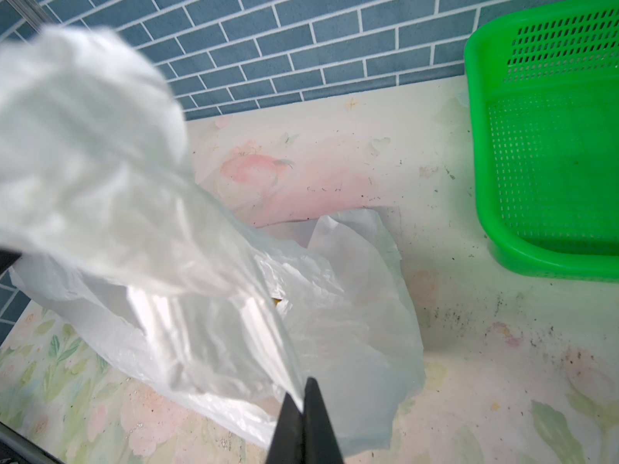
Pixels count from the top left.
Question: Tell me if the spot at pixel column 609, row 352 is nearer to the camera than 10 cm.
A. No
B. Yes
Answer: A

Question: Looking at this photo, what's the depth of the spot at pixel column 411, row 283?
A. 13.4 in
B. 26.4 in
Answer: A

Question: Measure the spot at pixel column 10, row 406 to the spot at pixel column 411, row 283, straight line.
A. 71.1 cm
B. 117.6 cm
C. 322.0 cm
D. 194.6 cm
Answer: A

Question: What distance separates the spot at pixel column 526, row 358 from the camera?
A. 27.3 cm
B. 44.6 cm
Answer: A

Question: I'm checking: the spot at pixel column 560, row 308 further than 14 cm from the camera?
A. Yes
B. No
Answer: A

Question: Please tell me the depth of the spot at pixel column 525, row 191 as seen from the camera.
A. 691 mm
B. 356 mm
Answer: B

